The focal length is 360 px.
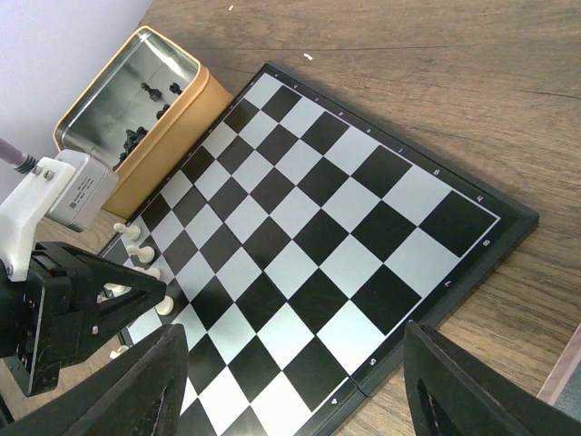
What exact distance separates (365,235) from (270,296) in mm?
80

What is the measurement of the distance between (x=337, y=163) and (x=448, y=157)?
0.258 ft

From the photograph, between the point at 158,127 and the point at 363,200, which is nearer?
the point at 363,200

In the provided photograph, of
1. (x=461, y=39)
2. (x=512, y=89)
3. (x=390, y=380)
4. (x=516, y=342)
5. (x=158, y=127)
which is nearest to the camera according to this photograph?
(x=516, y=342)

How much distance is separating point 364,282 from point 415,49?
0.671ft

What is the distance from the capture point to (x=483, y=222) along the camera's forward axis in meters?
0.207

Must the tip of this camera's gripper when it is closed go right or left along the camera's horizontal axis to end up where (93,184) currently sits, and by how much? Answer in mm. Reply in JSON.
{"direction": "left", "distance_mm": 120}

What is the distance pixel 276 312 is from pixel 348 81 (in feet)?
0.694

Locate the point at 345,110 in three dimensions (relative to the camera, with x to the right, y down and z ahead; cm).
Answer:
(4.6, -8.7, 28.6)

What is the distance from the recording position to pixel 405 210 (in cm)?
23.2

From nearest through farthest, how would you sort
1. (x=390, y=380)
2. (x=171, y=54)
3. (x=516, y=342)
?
1. (x=516, y=342)
2. (x=390, y=380)
3. (x=171, y=54)

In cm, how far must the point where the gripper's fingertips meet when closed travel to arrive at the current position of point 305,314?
14.6

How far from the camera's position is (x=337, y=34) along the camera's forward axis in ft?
1.143

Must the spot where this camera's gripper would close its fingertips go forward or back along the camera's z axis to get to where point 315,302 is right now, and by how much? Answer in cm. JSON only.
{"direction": "forward", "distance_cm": 14.2}

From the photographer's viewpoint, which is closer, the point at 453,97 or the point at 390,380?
the point at 390,380

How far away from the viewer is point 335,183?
0.868 ft

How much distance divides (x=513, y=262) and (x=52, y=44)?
2.241ft

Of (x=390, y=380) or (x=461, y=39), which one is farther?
(x=461, y=39)

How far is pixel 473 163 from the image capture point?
9.39 inches

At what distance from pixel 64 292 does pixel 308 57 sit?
0.298m

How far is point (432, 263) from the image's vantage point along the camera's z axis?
21.2 cm

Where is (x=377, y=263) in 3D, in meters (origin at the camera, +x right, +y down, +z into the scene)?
(0.057, 0.029, 0.227)

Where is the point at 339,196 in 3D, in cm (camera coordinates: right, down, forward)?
(3.7, -1.5, 25.9)

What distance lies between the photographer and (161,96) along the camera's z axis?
0.453m

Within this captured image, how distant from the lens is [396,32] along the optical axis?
1.030 ft

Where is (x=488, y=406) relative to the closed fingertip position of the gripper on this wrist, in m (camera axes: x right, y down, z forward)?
(0.032, -0.003, -0.037)

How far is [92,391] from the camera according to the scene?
0.198 ft
